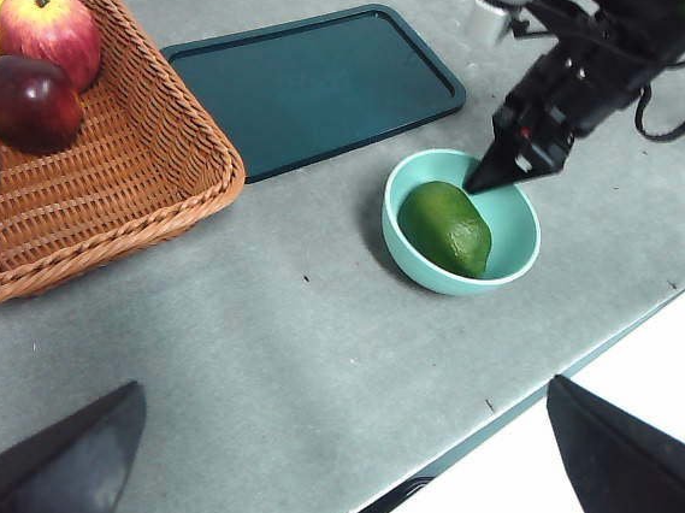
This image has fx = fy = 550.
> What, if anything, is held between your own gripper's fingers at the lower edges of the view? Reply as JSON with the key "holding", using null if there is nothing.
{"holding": null}
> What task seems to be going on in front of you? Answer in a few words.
Sorting or moving fruit
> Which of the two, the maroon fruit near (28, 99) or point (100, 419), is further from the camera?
The maroon fruit near (28, 99)
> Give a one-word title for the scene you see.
Fruit
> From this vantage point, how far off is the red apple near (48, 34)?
39.1cm
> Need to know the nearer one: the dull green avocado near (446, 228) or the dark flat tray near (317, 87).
The dull green avocado
